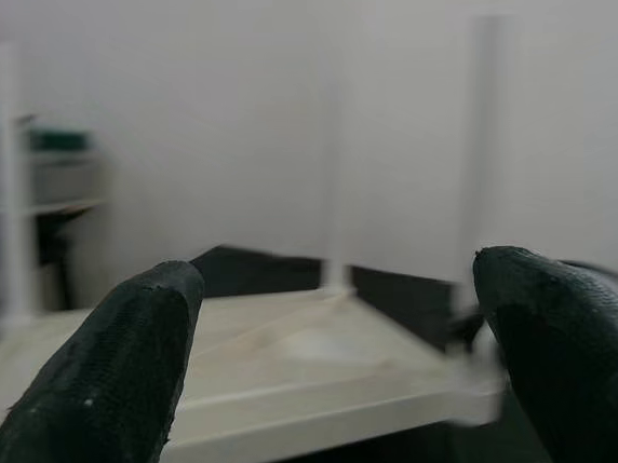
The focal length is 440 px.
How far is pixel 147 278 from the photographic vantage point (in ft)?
0.274

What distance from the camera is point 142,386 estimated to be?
0.068 m

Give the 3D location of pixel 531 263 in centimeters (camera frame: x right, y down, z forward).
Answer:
(4.0, 0.6, 8.0)

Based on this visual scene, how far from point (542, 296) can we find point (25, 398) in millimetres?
81

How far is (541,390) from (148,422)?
6.6cm

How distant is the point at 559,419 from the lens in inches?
2.84

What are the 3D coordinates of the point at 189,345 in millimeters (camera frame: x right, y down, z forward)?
(-25, 24, 93)

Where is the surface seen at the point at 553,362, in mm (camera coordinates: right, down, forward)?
(40, 22, 73)

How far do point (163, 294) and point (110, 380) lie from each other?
0.064ft

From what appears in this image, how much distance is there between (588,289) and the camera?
71mm

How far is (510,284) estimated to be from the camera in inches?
3.19

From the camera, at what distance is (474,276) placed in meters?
0.094

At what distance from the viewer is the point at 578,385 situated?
0.222ft

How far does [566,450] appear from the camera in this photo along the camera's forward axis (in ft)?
0.232

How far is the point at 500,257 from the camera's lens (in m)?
0.085

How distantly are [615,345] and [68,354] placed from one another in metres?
0.079

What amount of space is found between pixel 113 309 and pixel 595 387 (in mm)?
74
